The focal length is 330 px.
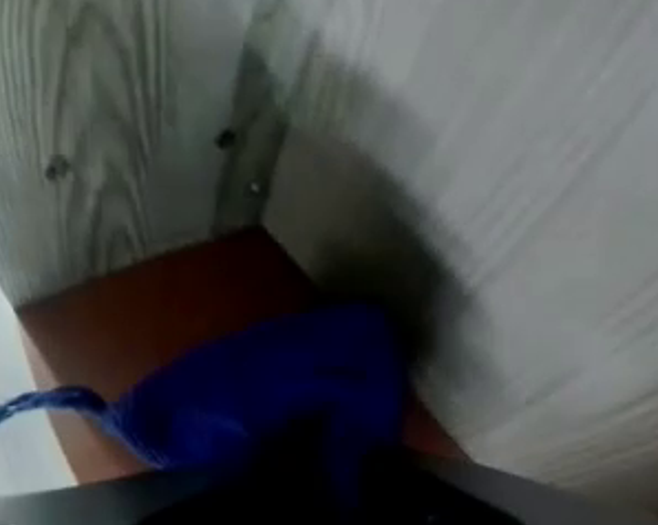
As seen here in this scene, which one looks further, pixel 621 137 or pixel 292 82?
pixel 292 82

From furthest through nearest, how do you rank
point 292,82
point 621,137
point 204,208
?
point 204,208, point 292,82, point 621,137

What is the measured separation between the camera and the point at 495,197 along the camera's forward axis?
9.5cm

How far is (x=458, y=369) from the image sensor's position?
121 millimetres

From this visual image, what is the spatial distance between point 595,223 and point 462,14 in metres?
0.073

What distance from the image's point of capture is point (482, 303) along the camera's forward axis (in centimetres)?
10.7

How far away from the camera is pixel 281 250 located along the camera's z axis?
0.577ft

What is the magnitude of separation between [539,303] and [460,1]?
0.317ft

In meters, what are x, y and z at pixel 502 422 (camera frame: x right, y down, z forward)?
(0.068, 0.062, 0.112)

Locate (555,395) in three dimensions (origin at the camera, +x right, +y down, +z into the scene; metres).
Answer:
(0.077, 0.045, 0.094)

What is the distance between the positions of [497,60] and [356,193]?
7.0cm

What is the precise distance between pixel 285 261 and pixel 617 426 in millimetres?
159

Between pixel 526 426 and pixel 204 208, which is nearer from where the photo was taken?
pixel 526 426

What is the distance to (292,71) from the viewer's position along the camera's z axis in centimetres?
12.4

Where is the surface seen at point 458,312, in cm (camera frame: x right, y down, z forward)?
(4.7, 1.8, 11.5)

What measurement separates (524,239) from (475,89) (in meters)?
0.048

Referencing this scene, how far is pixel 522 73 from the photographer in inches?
3.09

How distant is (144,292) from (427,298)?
118mm

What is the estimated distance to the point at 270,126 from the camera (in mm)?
139

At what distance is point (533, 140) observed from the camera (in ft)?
0.269

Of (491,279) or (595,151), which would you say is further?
(491,279)

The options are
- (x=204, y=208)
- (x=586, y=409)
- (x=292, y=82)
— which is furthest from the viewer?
(x=204, y=208)

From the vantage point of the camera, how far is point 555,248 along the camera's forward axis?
85 mm
